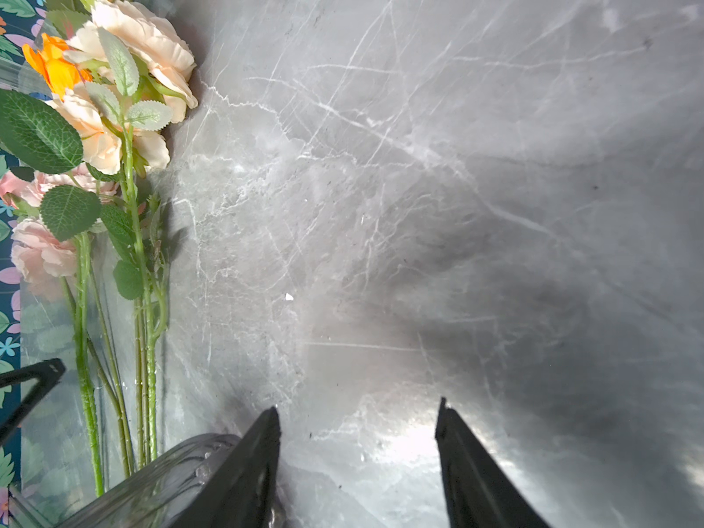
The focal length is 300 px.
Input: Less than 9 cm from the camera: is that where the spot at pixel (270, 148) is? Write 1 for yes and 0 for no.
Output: 0
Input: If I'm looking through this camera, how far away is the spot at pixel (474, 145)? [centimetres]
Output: Maybe 11.7 cm.
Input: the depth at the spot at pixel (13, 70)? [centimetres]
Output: Roughly 59.4 cm from the viewpoint.
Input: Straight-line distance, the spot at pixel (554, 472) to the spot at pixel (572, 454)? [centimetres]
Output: Best guess: 0.9 cm.
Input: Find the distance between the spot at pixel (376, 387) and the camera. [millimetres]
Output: Depth: 141 mm.
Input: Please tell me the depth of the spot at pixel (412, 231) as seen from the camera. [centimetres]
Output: The spot at pixel (412, 231) sits about 13.1 cm away.
